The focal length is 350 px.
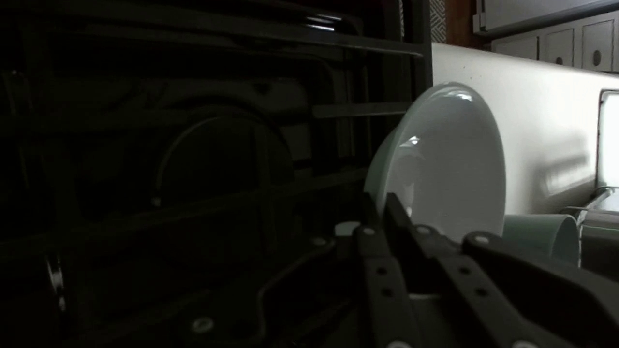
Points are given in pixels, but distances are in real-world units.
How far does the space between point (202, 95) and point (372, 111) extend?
5.09 inches

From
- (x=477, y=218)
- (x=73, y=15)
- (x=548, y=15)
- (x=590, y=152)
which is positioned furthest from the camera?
(x=548, y=15)

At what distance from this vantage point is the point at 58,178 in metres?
0.159

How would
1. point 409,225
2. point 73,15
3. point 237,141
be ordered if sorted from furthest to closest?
point 237,141 > point 73,15 > point 409,225

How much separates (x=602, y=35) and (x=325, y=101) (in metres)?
2.258

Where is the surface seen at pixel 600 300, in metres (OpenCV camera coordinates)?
(0.074, 0.032, 0.092)

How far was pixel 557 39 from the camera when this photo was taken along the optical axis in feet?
6.585

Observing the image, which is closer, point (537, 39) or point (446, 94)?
point (446, 94)

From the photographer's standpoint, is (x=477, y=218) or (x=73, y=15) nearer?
(x=73, y=15)

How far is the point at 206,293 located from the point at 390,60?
0.823 feet

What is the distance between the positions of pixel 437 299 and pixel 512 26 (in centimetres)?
252.7

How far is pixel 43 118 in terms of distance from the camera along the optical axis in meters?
0.152

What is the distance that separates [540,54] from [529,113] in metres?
1.910

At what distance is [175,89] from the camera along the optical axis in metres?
0.235

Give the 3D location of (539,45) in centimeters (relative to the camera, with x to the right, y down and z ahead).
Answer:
(133.7, -76.7, 208.0)

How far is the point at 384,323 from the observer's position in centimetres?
7.5

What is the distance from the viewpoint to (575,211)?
64.8 cm

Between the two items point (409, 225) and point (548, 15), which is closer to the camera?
point (409, 225)

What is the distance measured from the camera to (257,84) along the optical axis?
27.4cm

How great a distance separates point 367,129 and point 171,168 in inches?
7.12

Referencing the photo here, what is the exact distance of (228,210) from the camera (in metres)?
0.210

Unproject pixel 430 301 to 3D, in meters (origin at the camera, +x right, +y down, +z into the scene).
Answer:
(0.032, 0.033, 0.095)

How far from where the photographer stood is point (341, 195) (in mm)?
317
